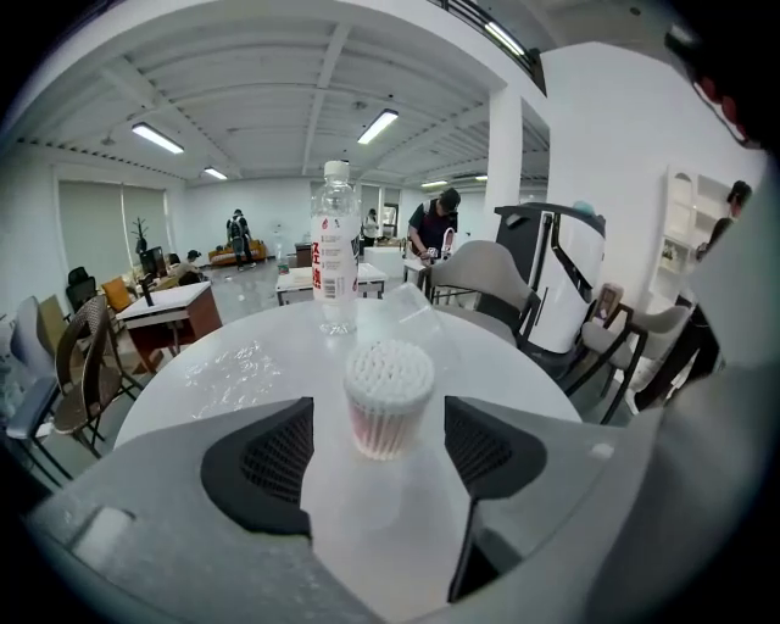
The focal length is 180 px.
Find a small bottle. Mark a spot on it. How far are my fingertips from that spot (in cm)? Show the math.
Where the fingertips would meet: pixel (398, 393), depth ≈ 11.0 cm
Small bottle: pixel (334, 205), depth ≈ 19.1 cm
Ahead = object depth - fingertip depth = 19.1 - 11.0 = 8.1 cm
Right of the fingertips ≈ -6.6 cm
Down from the fingertips ≈ -17.2 cm
Distance = √(ahead² + right² + down²) = √(8.1² + (-6.6)² + (-17.2)²) = 20.1 cm
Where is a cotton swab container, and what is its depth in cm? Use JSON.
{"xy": [383, 404], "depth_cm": 8.0}
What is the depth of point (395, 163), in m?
4.210
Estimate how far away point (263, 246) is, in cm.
490.1
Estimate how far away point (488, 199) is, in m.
1.486
